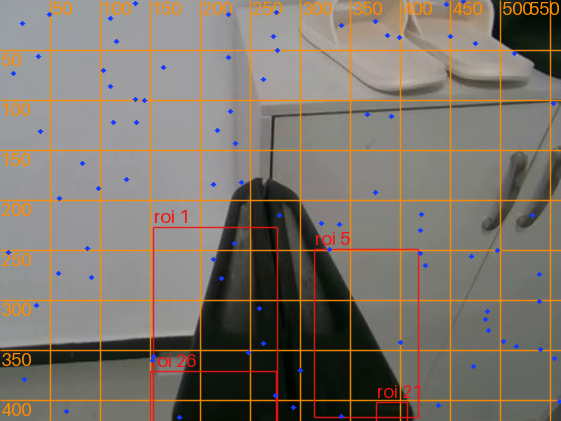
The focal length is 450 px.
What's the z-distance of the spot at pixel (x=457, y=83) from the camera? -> 429 mm or so.
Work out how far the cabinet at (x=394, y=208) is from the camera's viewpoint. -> Roughly 482 mm from the viewpoint.
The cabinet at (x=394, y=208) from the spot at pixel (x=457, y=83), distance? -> approx 132 mm
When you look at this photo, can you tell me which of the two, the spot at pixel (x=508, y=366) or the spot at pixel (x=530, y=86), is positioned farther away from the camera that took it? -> The spot at pixel (x=508, y=366).
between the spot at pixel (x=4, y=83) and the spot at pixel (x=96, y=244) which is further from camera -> The spot at pixel (x=96, y=244) is further away.
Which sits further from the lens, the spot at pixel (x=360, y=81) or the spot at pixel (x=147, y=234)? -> My answer is the spot at pixel (x=147, y=234).
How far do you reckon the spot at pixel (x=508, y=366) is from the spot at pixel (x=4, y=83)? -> 877 mm
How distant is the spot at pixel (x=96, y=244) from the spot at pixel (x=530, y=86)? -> About 717 mm.
